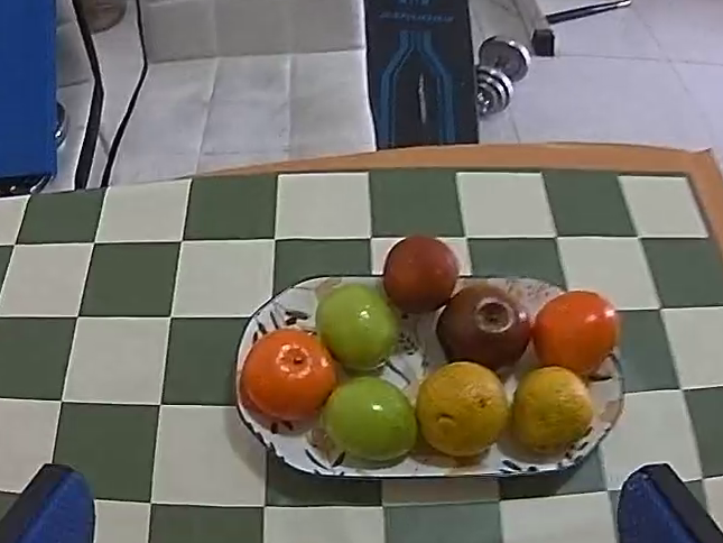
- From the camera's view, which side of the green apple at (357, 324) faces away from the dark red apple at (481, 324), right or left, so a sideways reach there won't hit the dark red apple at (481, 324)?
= left
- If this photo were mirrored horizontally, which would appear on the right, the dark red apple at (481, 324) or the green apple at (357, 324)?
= the green apple
